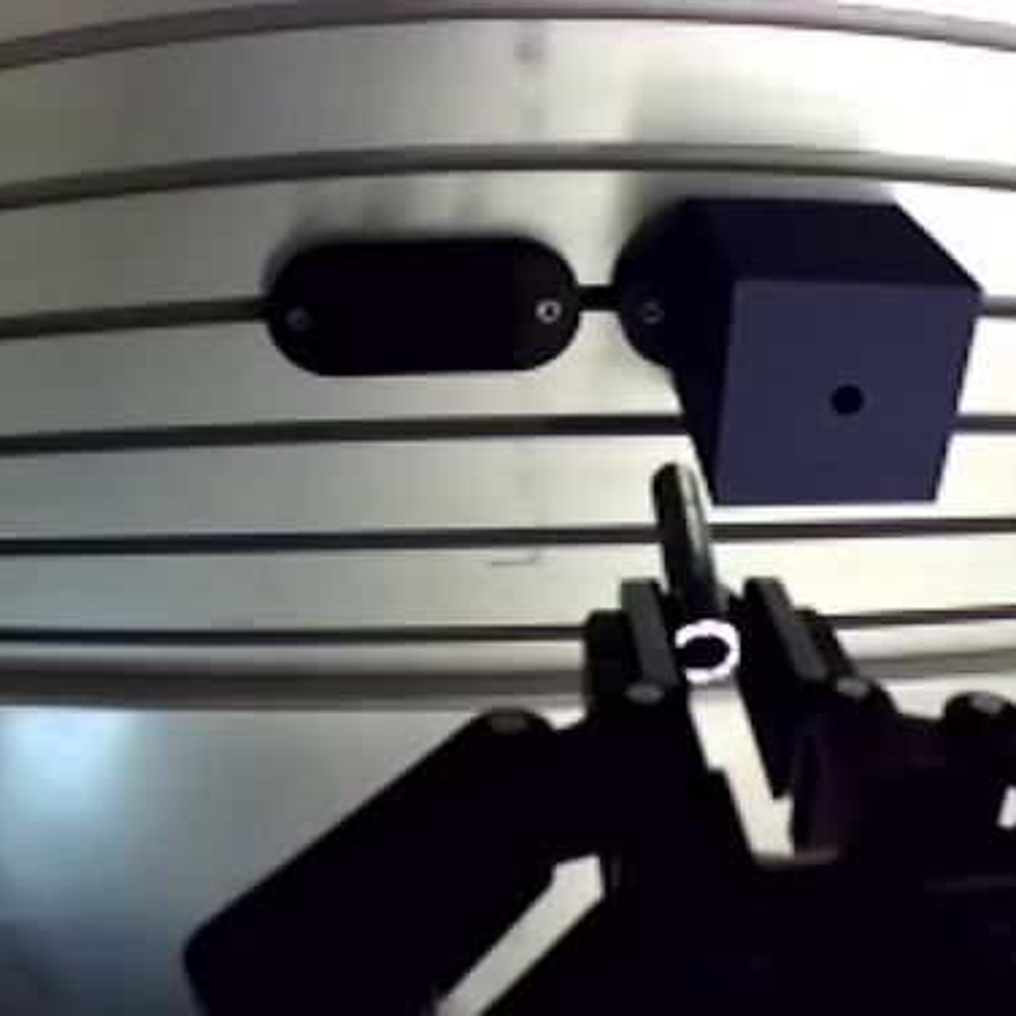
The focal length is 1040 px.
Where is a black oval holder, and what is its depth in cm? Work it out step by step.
Position in the image: (417, 306)
Endpoints: (263, 305), (585, 305)
Size in the image = 585 − 263 = 322 px
Actual size ≈ 10.6 cm
Distance = focal length × actual size / size in the image = 1040 × 10.6 / 322 = 34.2 cm
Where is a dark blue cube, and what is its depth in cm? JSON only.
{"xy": [836, 352], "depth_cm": 27.9}
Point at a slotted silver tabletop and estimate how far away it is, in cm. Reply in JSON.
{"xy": [55, 501], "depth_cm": 38.6}
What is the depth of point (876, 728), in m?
0.12
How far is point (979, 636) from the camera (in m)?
0.44
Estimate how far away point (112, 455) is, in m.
0.37
